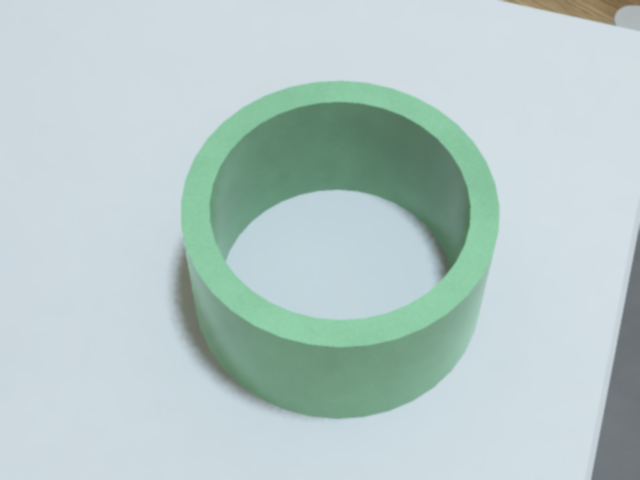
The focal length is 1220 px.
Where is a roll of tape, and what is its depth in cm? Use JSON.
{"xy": [346, 157], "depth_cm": 39.8}
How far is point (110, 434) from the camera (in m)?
0.367
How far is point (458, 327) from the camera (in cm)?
35.2
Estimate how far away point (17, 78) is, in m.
0.440
